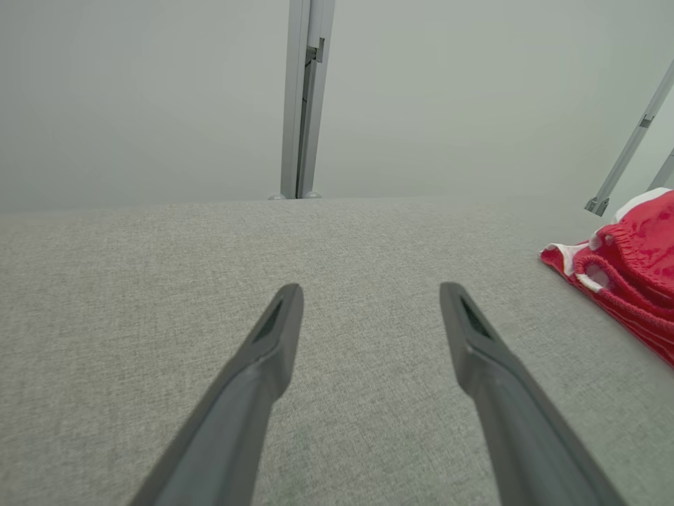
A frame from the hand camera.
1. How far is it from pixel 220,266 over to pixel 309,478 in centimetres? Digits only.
14.9
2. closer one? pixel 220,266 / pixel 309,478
pixel 309,478
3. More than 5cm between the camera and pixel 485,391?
Yes.
